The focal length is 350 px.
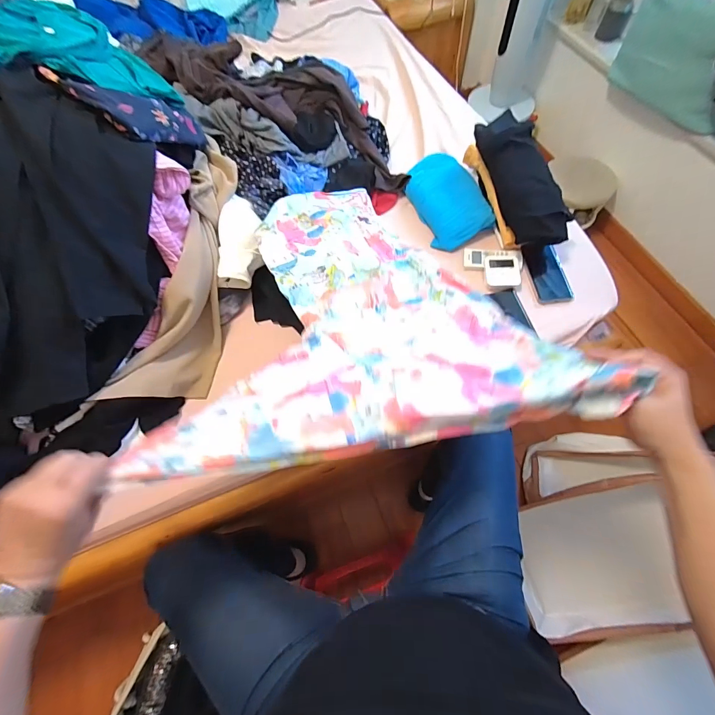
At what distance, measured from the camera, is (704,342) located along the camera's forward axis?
1147 mm

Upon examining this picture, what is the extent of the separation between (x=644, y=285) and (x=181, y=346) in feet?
5.160

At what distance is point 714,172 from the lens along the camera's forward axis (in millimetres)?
1108

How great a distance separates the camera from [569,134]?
1.417 meters

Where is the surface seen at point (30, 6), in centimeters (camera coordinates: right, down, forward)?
(-54.0, -58.1, 56.6)

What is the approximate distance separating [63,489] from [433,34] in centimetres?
195.6

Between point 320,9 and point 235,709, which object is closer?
point 235,709

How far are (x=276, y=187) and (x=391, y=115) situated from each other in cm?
51.8

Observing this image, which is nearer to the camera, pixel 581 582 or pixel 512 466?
pixel 512 466

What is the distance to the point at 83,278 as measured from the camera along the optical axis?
54.7cm

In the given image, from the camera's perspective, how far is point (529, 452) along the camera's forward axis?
1.097 meters

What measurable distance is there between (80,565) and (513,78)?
2007 mm

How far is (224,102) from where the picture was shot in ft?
2.628

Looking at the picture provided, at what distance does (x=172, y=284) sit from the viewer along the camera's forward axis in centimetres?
66.9

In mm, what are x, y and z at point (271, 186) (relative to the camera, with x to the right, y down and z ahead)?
(-198, -397, 792)

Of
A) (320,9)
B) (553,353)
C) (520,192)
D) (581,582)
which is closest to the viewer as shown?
(553,353)

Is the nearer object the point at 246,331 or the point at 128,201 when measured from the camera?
the point at 128,201

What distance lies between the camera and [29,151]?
0.495 metres

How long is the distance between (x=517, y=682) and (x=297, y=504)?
893 mm

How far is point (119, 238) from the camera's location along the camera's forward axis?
56.1 centimetres

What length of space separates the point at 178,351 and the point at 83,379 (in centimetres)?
15.9

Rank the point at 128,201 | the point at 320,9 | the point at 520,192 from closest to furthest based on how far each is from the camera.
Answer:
the point at 128,201 → the point at 520,192 → the point at 320,9

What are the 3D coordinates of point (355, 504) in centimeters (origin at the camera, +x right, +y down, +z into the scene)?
(-0.5, 45.6, 108.7)
